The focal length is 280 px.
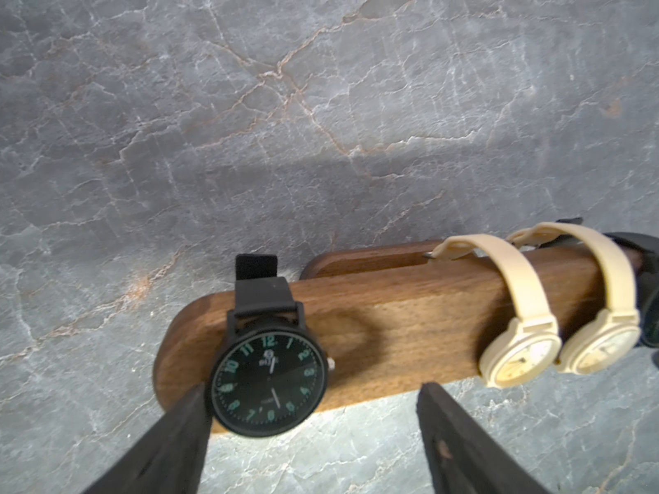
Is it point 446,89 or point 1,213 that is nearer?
point 1,213

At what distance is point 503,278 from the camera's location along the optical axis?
0.119m

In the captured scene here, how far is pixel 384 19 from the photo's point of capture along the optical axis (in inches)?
7.36

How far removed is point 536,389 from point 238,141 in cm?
29.5

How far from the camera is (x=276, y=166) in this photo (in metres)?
0.175

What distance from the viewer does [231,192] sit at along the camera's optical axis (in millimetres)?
169

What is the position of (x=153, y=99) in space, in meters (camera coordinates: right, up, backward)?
(-0.104, 0.081, -0.154)

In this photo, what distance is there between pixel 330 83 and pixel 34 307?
217 mm

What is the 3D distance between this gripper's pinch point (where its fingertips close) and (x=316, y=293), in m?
0.034

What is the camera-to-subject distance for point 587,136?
9.42 inches

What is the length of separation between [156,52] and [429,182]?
7.49 inches

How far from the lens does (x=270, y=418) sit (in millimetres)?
90

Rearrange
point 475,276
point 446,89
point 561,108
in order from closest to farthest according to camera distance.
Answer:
1. point 475,276
2. point 446,89
3. point 561,108

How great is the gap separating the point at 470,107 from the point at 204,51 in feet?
0.605

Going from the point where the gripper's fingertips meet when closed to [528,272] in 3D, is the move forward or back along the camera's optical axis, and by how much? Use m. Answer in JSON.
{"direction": "forward", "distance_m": 0.022}

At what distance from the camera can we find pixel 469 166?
212mm

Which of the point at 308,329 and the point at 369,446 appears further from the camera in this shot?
the point at 369,446

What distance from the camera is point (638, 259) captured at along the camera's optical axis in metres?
0.135

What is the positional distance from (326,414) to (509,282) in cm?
14.7

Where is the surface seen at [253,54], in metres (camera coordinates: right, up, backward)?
(-0.047, 0.111, -0.167)

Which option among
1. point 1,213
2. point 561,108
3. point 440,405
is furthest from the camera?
point 561,108

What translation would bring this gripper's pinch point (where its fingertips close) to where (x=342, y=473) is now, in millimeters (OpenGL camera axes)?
(16, -105, -109)

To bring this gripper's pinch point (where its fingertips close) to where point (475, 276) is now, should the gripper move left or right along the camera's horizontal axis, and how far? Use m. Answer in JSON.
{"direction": "right", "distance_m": 0.066}

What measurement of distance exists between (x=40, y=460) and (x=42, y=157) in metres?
0.166

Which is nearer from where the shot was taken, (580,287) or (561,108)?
(580,287)

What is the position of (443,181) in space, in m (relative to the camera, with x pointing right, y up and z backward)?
(0.082, 0.045, -0.208)

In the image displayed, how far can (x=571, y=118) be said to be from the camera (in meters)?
0.234
